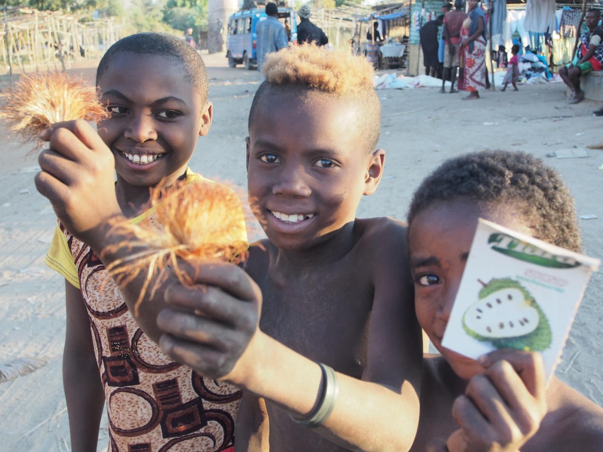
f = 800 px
1. Figure out the length of the metal bracelet seen at (324, 399). (Unit: inches) Number only.
2.3
2. the depth at the metal bracelet seen at (324, 399)? (Unit: inches) Number only.
29.5
